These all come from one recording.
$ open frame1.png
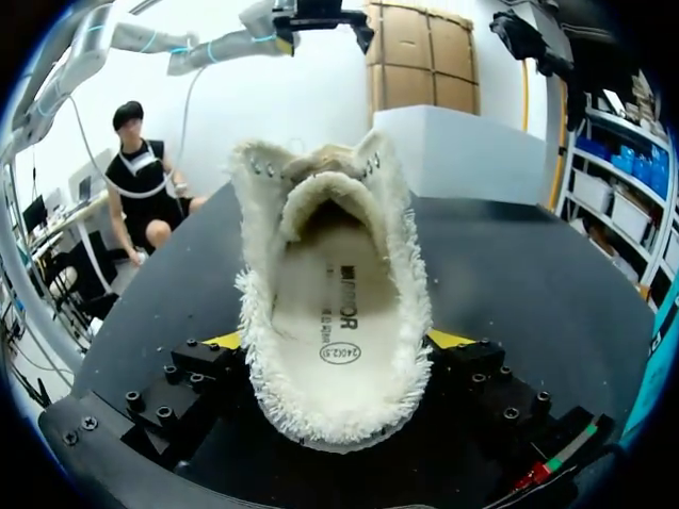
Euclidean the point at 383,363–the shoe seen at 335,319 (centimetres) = 3
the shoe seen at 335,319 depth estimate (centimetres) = 11
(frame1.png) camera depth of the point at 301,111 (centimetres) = 125
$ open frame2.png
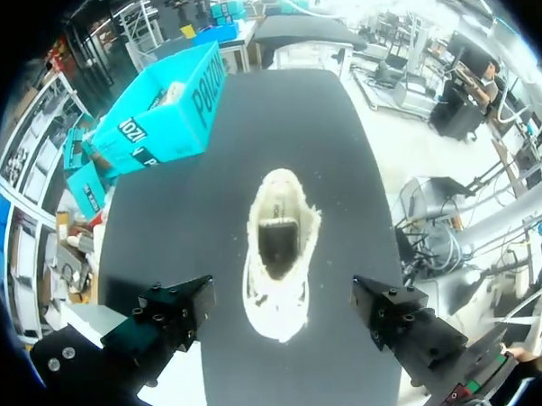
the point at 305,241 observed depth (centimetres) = 22
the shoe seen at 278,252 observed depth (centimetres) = 24
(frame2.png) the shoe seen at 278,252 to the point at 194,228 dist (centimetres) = 18
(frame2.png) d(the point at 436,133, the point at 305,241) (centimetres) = 218
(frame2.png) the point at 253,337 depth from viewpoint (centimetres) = 25
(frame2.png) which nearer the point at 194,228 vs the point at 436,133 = point at 194,228
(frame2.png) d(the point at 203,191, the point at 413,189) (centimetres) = 103
